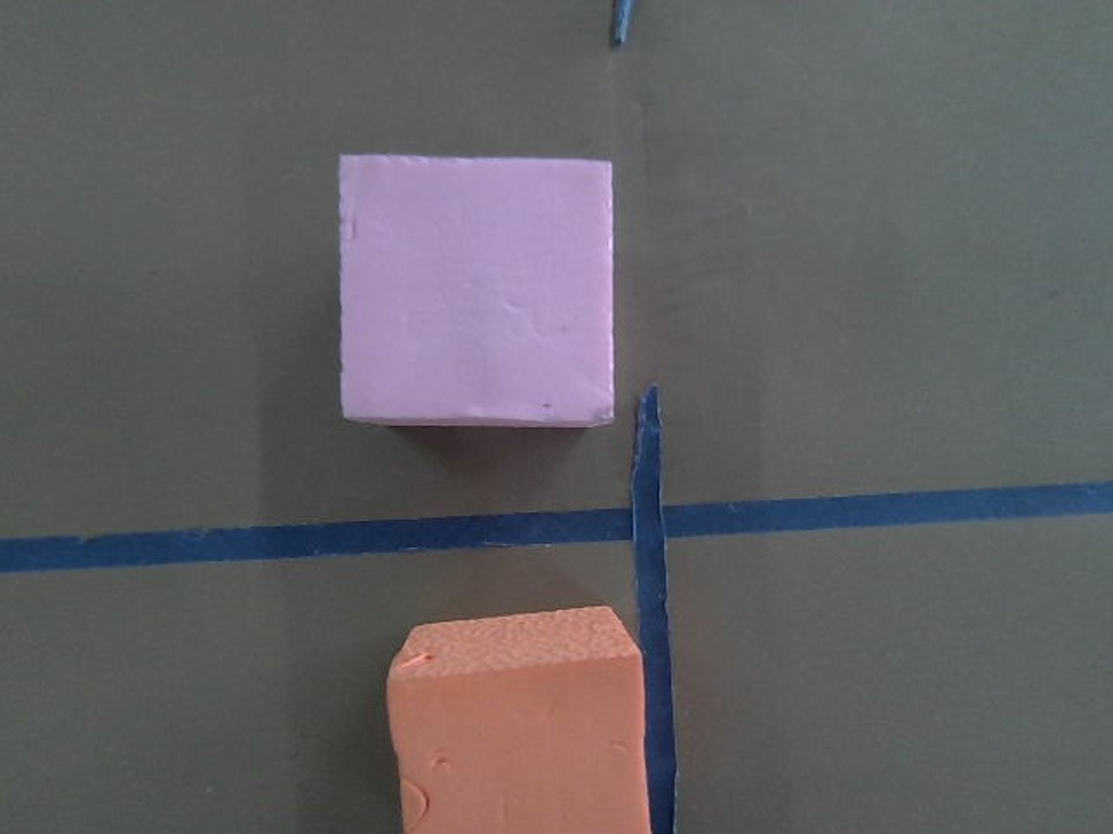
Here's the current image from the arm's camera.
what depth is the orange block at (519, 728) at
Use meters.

0.194 meters

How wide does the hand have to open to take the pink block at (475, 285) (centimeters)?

6.7 centimeters

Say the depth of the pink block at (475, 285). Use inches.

7.9 inches

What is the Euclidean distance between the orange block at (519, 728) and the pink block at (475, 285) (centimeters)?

10.8 centimeters

